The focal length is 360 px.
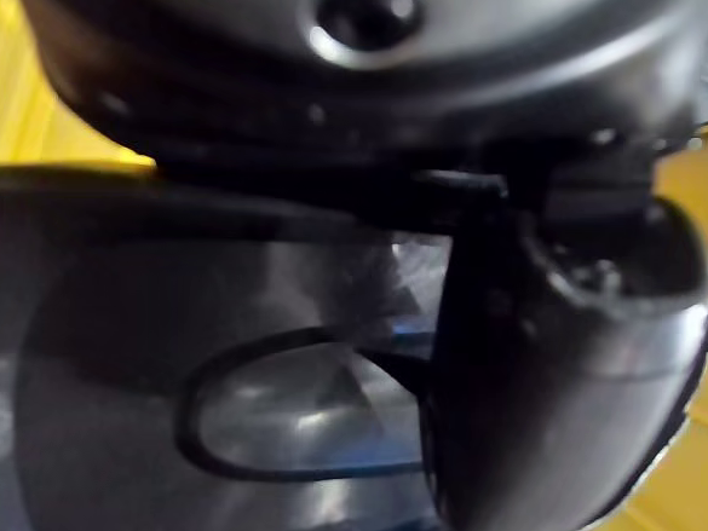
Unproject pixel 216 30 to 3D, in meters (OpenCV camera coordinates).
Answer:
(-0.013, -0.022, 0.036)

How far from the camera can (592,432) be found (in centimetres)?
4.8

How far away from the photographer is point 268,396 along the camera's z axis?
0.094 meters

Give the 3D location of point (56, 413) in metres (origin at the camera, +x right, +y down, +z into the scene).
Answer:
(-0.058, 0.029, 0.072)

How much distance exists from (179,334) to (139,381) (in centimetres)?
1.2

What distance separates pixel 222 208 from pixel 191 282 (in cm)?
1.9

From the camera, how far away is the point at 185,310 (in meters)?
0.082

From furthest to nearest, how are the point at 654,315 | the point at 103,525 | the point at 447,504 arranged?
the point at 103,525, the point at 447,504, the point at 654,315

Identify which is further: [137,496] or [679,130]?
[137,496]

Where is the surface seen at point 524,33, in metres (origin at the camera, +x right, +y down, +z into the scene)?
(0.020, -0.027, 0.043)

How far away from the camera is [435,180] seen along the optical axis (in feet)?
0.202

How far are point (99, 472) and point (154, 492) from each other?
16 millimetres

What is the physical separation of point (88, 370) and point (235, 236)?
0.040 meters

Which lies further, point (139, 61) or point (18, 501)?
point (18, 501)

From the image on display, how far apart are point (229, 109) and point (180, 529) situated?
0.112 metres

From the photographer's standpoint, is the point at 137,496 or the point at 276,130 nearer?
the point at 276,130

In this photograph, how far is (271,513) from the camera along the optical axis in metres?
0.105

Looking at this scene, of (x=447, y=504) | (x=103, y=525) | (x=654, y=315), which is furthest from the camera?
(x=103, y=525)

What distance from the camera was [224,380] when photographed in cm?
8.9

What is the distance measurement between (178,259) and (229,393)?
36 millimetres

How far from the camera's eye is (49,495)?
77 millimetres

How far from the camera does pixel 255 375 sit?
9.1 centimetres

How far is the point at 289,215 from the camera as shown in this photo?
0.076 metres
